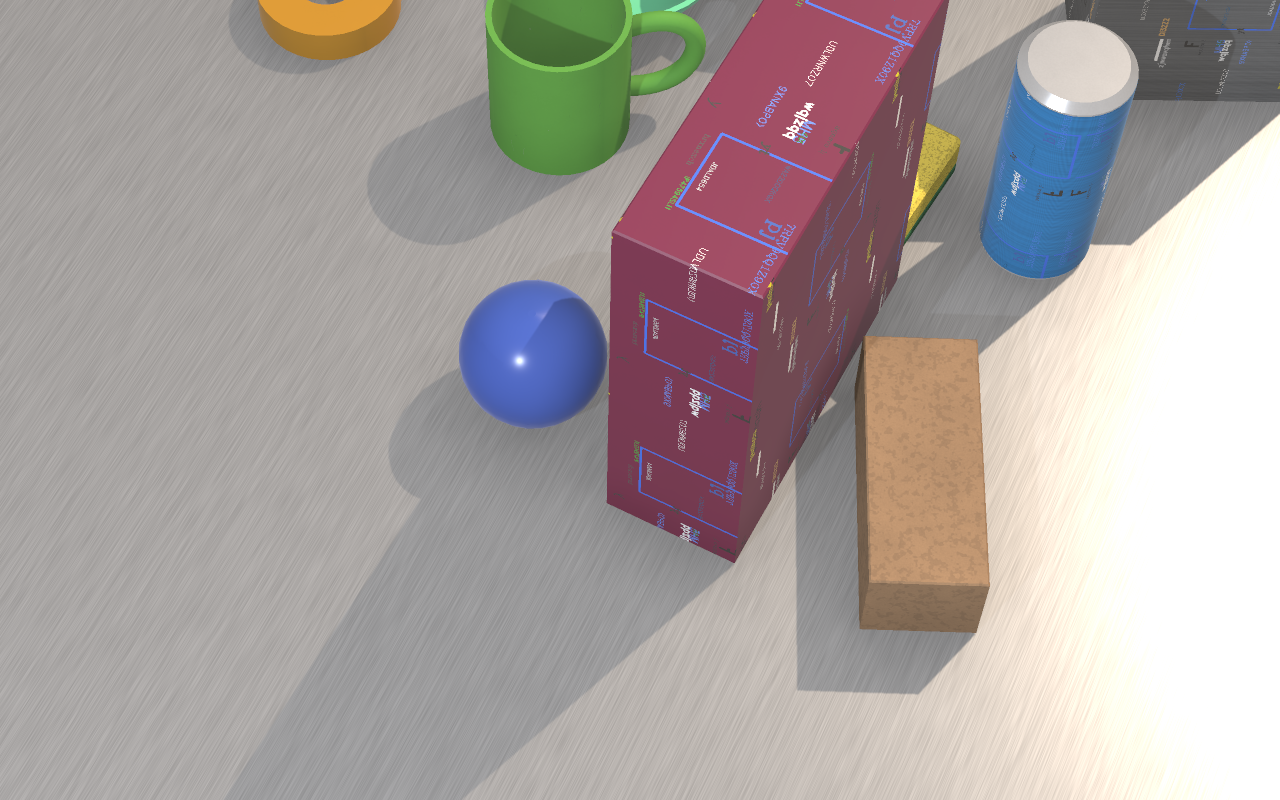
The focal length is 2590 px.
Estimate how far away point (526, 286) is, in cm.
114.4
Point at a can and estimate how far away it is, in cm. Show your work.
Pixel: (1057, 147)
Opposite edges: (999, 135), (1113, 164)
Apparent size = sqrt((1113 - 999)**2 + (164 - 135)**2) = 118 px
Real size ~ 5.2 cm
Distance from the camera = focal length * real size / apparent size = 2590 * 5.2 / 118 = 114.1 cm
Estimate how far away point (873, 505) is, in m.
1.108
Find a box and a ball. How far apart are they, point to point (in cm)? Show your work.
Box: pixel (920, 485), depth ~ 111.4 cm
Ball: pixel (533, 354), depth ~ 112.6 cm
Gap across the image ~ 17.6 cm
Depth gap = 112.6 - 111.4 = 1.2 cm
Total distance = sqrt(gap across the image**2 + depth gap**2) = sqrt(17.6**2 + 1.2**2) = 17.6 cm
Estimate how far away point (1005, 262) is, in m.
1.219
